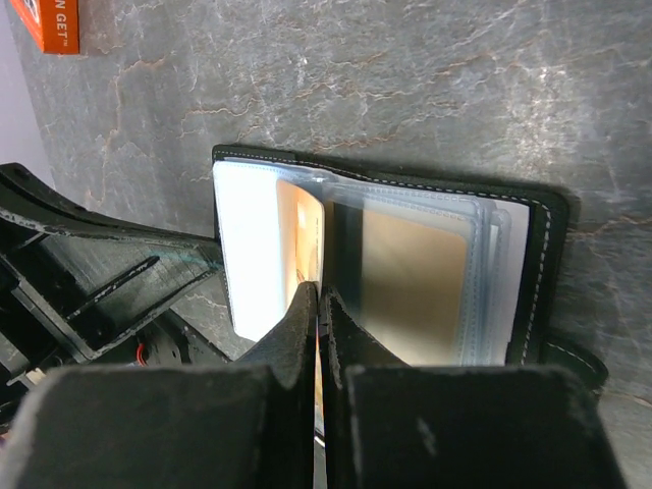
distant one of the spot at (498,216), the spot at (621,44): the spot at (498,216)
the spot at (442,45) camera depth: 11.0cm
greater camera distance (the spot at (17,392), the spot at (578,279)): the spot at (17,392)
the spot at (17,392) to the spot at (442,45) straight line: 22.4cm
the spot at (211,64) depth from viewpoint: 18.9cm
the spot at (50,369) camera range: 18.1cm
